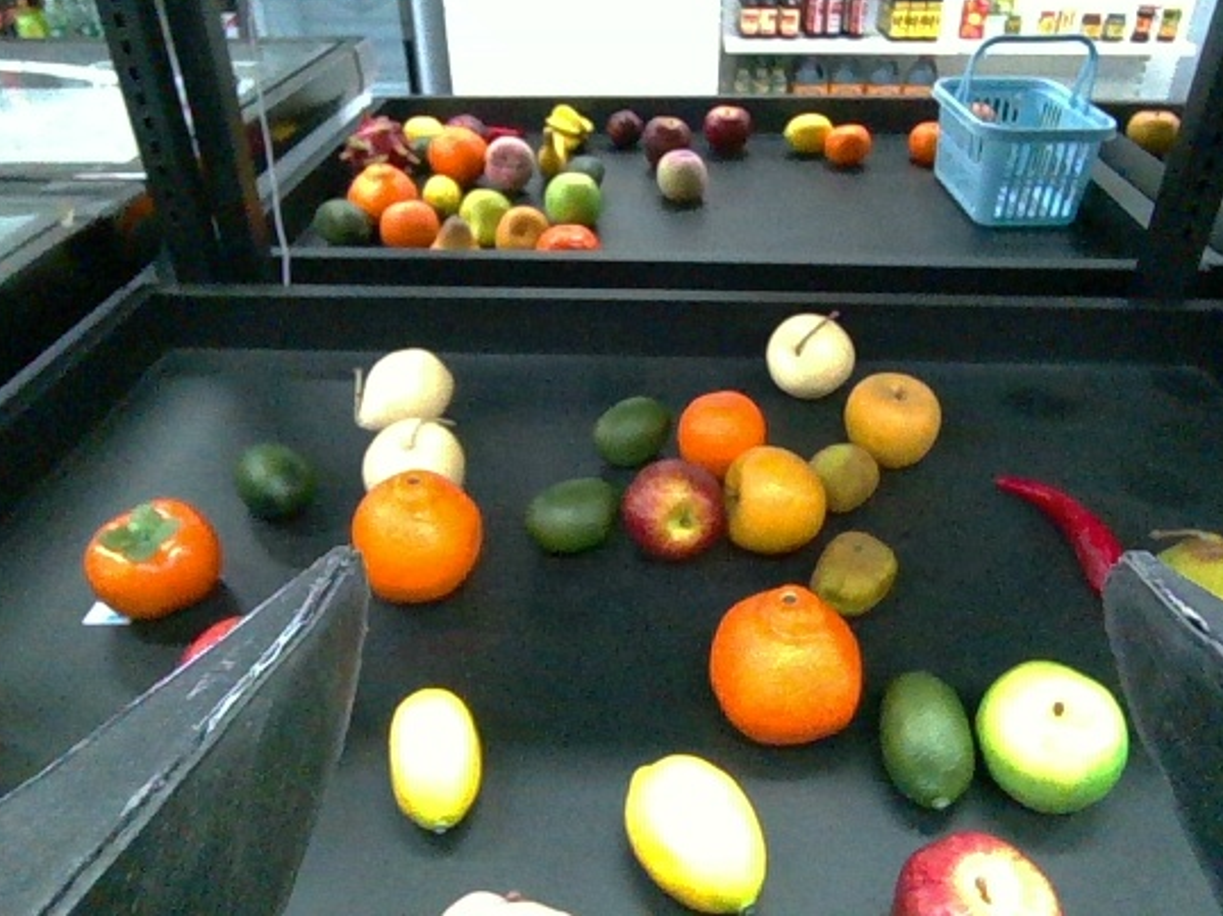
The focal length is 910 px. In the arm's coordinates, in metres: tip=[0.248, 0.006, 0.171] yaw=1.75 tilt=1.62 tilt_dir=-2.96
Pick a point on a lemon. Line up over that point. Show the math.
Lemon: pixel (699, 830)
Spot straight below the gripper: below the picture
Error right in the picture ≈ 0.006 m
Error up in the picture ≈ 0.245 m
Picture right, in the arm's axes = (cos(yaw), sin(yaw)) = (cos(1.75), sin(1.75)) = (-0.178, 0.984)
Picture up, in the arm's axes = (-sin(yaw), cos(yaw)) = (-0.984, -0.178)
Move = error right × picture right + error up × picture up = 0.006 × (-0.178, 0.984) + 0.245 × (-0.984, -0.178) = (-0.242, -0.038) m
New position = tip + move = (0.248, 0.006) + (-0.242, -0.038) = (0.006, -0.032) m
Length of the move = √((-0.242)² + (-0.038)²) = 0.245 m
Lined up before moving (within 0.02 m)? 0.245 ≥ 0.02, so no
